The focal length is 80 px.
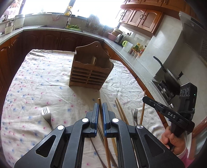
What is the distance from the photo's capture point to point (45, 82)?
0.877 ft

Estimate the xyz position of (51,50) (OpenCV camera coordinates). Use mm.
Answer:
(-325, -227, 431)

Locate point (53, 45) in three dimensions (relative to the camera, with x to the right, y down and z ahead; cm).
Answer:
(-73.6, -63.0, 99.6)

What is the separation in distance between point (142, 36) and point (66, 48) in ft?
4.458

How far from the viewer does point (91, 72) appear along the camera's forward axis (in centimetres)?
28.6

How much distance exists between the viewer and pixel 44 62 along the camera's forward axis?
0.343 meters

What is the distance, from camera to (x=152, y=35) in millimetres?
758

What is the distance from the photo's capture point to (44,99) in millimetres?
222

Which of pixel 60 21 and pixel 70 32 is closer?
pixel 70 32

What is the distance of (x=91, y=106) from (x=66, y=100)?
0.091 meters

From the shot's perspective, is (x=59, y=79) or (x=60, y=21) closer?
(x=59, y=79)

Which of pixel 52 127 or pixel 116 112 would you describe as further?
pixel 116 112

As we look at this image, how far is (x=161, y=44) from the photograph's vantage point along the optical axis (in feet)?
2.094

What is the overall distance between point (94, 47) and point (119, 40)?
1.323 m

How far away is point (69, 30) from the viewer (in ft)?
3.030

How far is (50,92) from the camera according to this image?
9.78 inches

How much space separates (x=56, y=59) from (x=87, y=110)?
0.342 m
